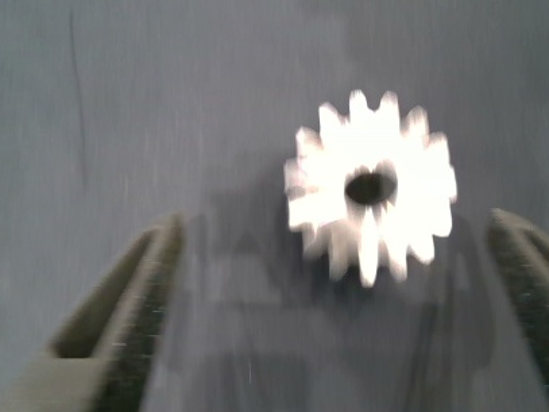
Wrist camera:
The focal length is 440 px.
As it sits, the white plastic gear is 1.0 inches tall.
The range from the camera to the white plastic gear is 5.5 inches.
